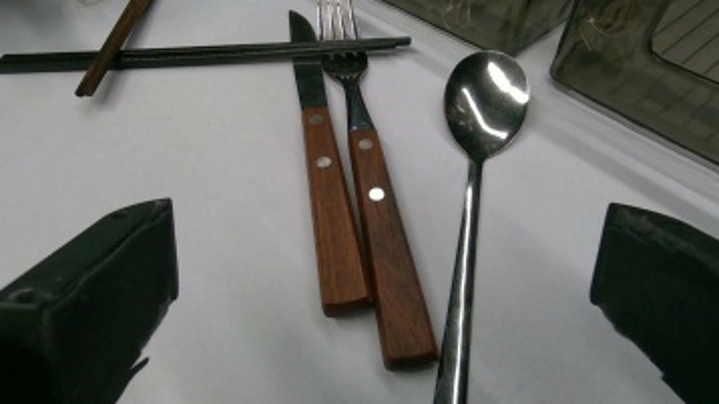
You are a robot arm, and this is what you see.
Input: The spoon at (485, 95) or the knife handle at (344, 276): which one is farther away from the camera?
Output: That's the spoon.
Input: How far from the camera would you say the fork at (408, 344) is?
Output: About 12.6 centimetres.
